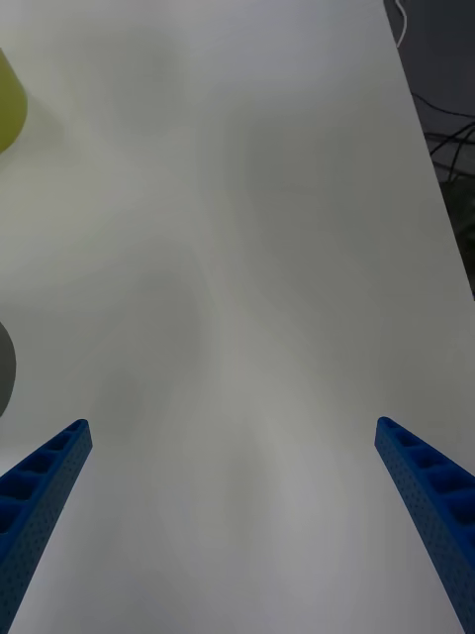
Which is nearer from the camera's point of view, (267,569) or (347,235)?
(267,569)

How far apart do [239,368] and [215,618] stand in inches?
7.95

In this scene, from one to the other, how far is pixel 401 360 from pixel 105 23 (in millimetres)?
550

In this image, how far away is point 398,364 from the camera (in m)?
0.35

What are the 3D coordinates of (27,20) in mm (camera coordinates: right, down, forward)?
(-277, -396, 512)

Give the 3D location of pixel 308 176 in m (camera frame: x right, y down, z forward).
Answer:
(0.077, -0.152, 0.414)

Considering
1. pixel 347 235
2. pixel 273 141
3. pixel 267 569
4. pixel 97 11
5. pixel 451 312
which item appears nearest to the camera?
pixel 267 569

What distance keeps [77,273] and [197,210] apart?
141 mm

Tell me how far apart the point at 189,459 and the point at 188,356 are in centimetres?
9.2

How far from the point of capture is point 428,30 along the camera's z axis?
4.734 ft

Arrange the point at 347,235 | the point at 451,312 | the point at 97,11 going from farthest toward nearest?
the point at 97,11 > the point at 347,235 > the point at 451,312

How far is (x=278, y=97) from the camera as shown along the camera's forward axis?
1.465 ft

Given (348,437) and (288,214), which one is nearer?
(348,437)

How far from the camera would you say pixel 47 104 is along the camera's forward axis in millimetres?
470

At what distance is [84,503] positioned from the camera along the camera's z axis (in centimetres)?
33.9

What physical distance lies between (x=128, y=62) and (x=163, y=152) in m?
0.15

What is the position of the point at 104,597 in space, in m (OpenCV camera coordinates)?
(-0.108, 0.229, 0.317)

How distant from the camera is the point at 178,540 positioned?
325 mm

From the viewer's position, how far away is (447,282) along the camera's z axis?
14.52 inches

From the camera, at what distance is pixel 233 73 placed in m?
0.46

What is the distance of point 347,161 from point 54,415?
392 mm

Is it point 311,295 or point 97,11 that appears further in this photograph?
point 97,11

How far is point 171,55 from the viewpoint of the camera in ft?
1.56
